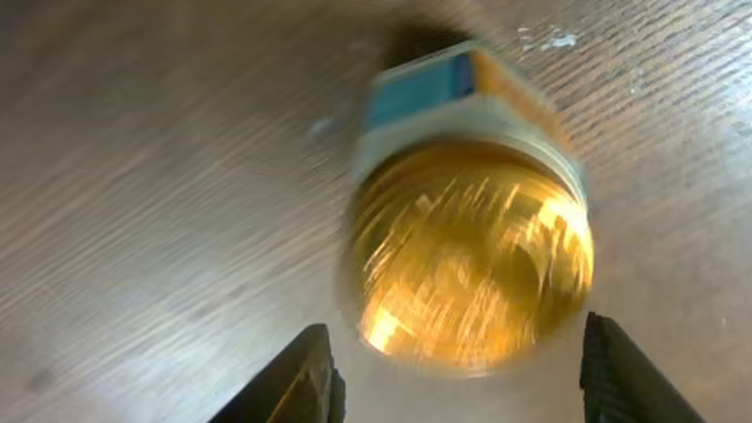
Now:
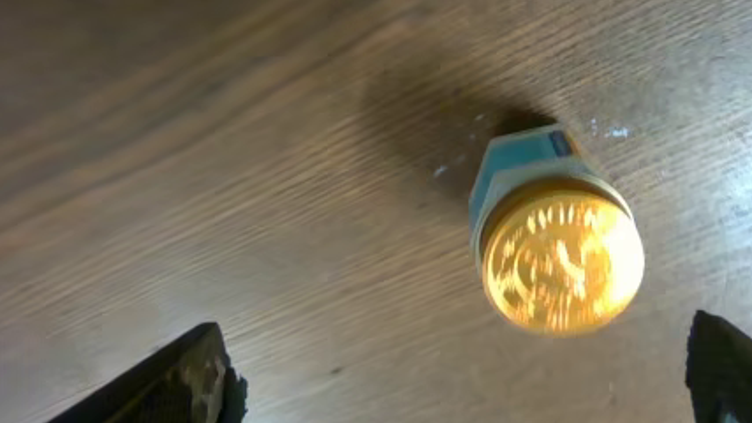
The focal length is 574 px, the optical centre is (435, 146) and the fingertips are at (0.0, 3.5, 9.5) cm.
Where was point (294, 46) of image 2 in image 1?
out of view
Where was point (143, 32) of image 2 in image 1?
out of view
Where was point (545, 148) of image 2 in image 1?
[440, 86]
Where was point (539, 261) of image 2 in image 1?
[428, 276]
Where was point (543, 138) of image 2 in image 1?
[443, 67]
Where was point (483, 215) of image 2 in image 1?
[349, 204]
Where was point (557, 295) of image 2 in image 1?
[459, 320]
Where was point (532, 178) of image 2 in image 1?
[411, 143]
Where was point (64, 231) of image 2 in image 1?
out of view
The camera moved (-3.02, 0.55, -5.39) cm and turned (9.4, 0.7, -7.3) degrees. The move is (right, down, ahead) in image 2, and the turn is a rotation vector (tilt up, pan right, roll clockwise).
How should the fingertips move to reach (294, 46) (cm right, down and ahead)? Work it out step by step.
In image 1: out of view, so can't triangulate
Depth ~ 17.3 cm
Right of the camera = (x - centre x) * depth / focal length = (294 - 435) * 17.3 / 574 = -4.2 cm
Down from the camera = (y - centre y) * depth / focal length = (46 - 146) * 17.3 / 574 = -3.0 cm
Offset = (right, down, depth) - fingertips = (-4.2, -3.0, 17.3) - (0.0, 3.5, 9.5) = (-4.2, -6.5, 7.8) cm
Would the fingertips close on that exact spot? no
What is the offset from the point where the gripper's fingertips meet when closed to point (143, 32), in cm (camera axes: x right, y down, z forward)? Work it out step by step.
In image 1: out of view, so can't triangulate
Depth ~ 17.4 cm
Right of the camera = (x - centre x) * depth / focal length = (143 - 435) * 17.4 / 574 = -8.9 cm
Down from the camera = (y - centre y) * depth / focal length = (32 - 146) * 17.4 / 574 = -3.5 cm
Offset = (right, down, depth) - fingertips = (-8.9, -3.5, 17.4) - (0.0, 3.5, 9.5) = (-8.9, -7.0, 7.9) cm
Would the fingertips close on that exact spot? no
